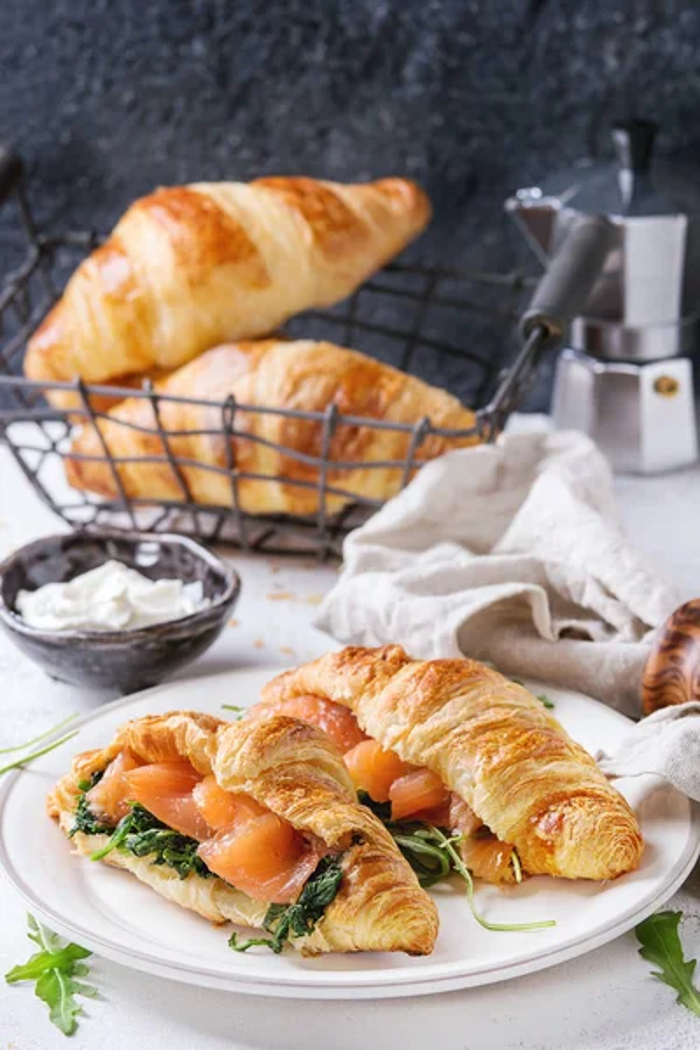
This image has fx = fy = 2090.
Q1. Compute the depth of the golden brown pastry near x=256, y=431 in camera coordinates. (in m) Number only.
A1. 0.790

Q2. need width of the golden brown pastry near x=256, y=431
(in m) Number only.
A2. 0.065

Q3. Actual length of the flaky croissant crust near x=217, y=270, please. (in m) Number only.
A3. 0.170

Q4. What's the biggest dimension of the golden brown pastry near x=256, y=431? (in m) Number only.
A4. 0.156

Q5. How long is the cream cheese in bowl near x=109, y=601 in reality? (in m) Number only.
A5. 0.064

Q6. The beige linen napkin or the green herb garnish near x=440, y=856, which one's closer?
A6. green herb garnish

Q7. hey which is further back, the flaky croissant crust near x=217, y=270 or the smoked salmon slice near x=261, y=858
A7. flaky croissant crust

